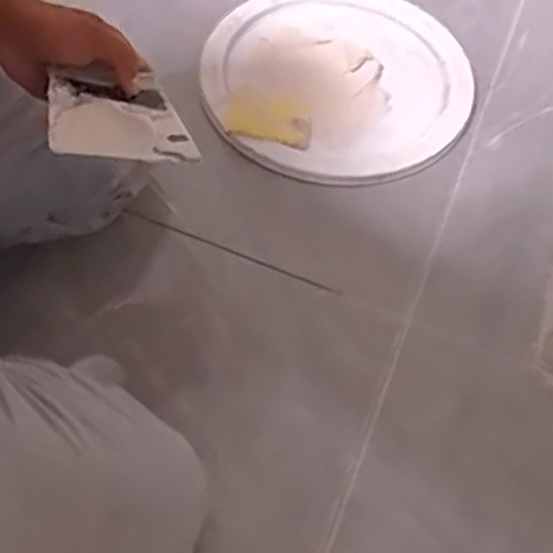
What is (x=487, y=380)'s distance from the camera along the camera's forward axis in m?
0.687

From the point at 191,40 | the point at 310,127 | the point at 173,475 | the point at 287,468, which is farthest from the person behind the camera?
the point at 191,40

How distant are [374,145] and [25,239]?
0.376m

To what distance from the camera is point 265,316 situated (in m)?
0.696

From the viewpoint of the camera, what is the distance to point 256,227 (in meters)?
0.754

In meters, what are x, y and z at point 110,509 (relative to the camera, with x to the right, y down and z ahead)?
(-0.100, 0.139, 0.460)

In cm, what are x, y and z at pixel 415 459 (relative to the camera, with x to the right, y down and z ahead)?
(11.5, 15.1, 64.4)

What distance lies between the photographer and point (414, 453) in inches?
25.48

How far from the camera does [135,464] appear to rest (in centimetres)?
48.5

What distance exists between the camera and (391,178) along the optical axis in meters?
0.787

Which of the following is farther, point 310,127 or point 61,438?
point 310,127

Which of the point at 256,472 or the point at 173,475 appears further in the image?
the point at 256,472

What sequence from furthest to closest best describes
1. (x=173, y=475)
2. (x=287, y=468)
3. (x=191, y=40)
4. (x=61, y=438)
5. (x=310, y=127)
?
(x=191, y=40) → (x=310, y=127) → (x=287, y=468) → (x=173, y=475) → (x=61, y=438)

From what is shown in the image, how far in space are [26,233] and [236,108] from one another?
270 mm

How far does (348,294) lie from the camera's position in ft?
2.343

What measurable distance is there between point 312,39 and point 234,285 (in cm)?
34.1

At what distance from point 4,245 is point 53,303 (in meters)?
0.068

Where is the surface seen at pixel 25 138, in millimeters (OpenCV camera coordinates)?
(-204, -112, 597)

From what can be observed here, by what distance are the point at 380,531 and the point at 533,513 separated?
0.408ft

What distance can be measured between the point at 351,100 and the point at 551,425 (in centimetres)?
39.7

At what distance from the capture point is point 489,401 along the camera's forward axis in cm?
67.7

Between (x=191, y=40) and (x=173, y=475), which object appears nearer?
(x=173, y=475)

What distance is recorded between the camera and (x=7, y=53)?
512mm
